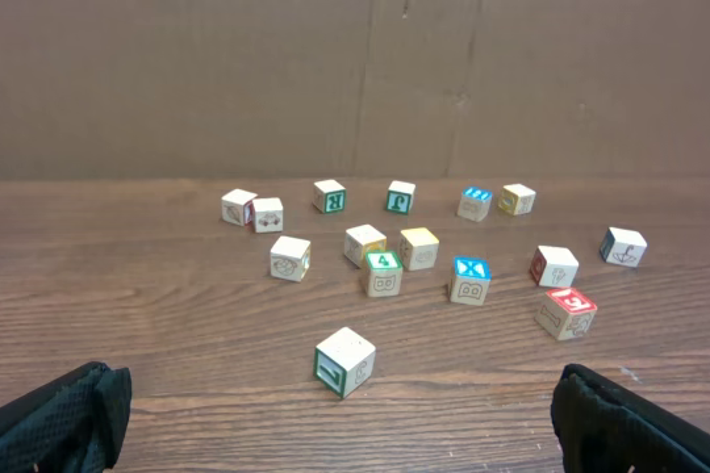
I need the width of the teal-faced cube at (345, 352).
3.9cm.
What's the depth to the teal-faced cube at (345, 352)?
29.0cm.
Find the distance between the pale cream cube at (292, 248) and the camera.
39.9cm.
